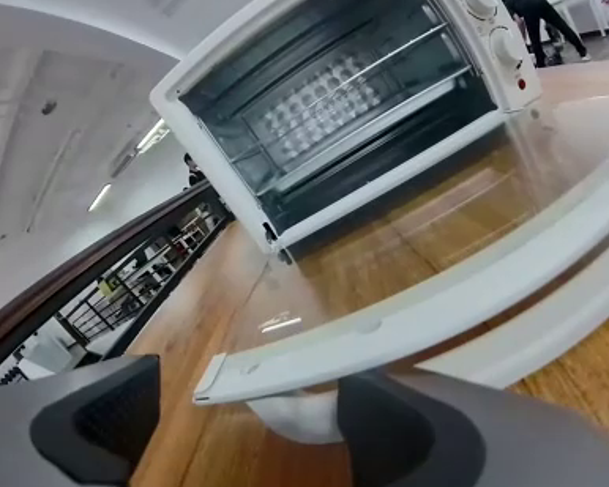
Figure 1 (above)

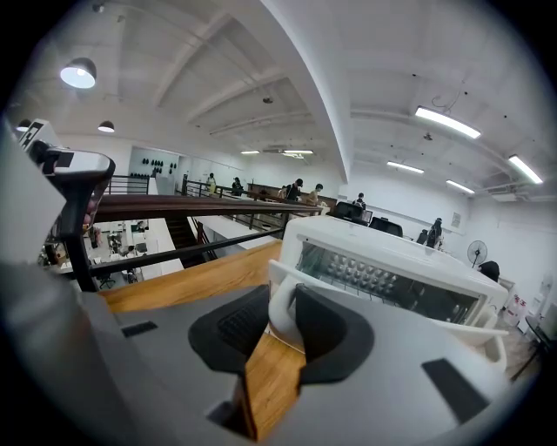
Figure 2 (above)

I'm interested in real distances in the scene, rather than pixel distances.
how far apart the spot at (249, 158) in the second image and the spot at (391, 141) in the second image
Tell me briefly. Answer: The distance is about 585.3 centimeters.
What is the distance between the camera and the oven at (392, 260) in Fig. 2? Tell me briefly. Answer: Somewhere near 12.2 centimeters.
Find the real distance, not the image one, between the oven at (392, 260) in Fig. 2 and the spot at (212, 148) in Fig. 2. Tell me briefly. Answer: Best guess: 700.3 centimeters.
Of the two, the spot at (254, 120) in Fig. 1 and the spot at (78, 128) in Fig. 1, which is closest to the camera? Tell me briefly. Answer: The spot at (254, 120) in Fig. 1 is nearer.
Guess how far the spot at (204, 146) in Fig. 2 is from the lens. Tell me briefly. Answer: Its depth is about 492.7 centimeters.
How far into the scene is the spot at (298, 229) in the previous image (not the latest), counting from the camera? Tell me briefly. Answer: The depth is 28.9 centimeters.
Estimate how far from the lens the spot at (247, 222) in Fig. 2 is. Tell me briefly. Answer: About 335.9 centimeters from the camera.
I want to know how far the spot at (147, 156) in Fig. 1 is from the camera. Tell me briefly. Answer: Approximately 457.1 centimeters.
